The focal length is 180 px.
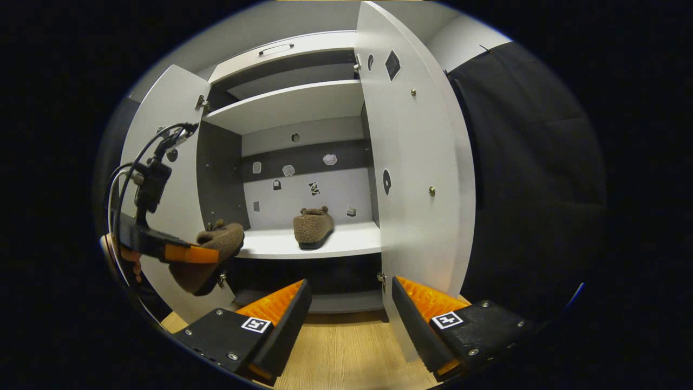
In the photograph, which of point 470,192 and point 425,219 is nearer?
point 470,192

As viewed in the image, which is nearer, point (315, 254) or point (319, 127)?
point (315, 254)

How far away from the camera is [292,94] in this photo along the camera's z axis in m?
0.376

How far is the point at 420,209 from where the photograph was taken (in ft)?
0.518

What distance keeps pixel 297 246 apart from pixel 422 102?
17.16 inches

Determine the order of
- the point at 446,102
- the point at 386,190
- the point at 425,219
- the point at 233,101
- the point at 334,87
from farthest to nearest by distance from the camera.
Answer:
the point at 233,101 → the point at 334,87 → the point at 386,190 → the point at 425,219 → the point at 446,102

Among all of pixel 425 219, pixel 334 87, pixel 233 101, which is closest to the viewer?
pixel 425 219

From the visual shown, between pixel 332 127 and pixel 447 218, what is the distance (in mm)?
623

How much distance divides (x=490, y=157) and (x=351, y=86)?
2.568 feet

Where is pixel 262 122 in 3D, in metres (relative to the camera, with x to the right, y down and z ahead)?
(-0.319, -0.326, 0.531)

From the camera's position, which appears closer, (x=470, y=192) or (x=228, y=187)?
(x=470, y=192)

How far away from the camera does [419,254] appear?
16.3 centimetres

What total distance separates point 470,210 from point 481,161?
2.948 ft

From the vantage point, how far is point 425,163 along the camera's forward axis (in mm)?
137

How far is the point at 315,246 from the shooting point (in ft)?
1.325

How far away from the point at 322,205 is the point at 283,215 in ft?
0.553

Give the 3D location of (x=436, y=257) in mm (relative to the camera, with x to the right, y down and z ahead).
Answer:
(77, 57, 128)

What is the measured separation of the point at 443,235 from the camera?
0.118 m

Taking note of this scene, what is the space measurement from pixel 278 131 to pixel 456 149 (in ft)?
2.250

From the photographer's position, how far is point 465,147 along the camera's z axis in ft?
0.298

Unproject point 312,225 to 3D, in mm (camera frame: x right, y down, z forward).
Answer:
(-84, 71, 402)

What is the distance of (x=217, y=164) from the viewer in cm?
45.4

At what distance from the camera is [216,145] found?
0.443 metres
